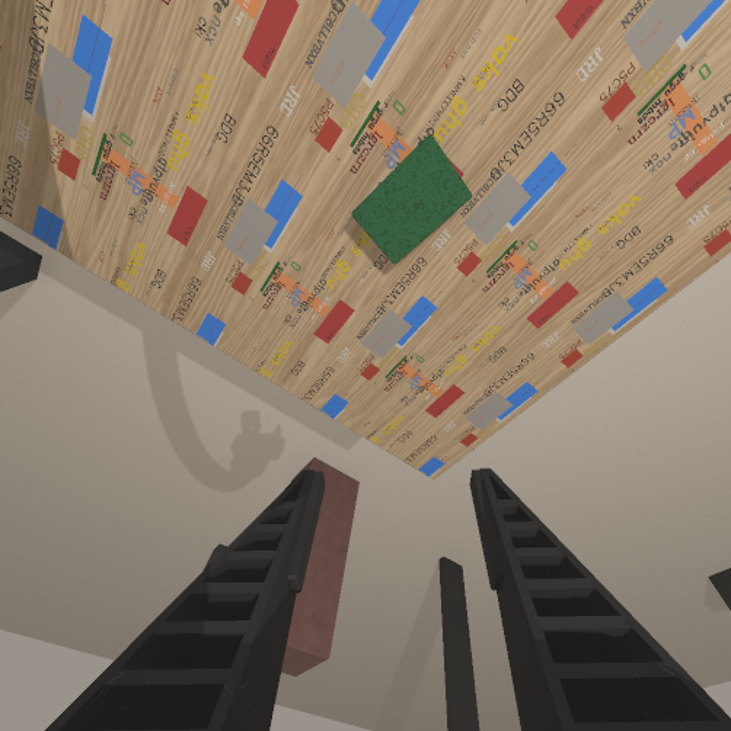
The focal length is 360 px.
remaining TCP advance to the sponge? Round it. Answer in a sentence. Depth-wise, along the approach, the sponge lies in front of the fingers by 12 inches.
What lateral offset do the fingertips have to make up to be aligned with point x=631, y=89? Round it. Answer in a sentence. Lining my fingers up with point x=631, y=89 takes a sideways move of 8 inches right.
Can you tell how far point x=631, y=89 is from the camera? Round it. Tell me briefly. From the lens, point x=631, y=89 is about 12 inches away.
can u tell if the sponge is left or right of gripper
Answer in a sentence. For alignment with the sponge, the direction of travel is right.
Point x=415, y=188 right of the gripper? yes
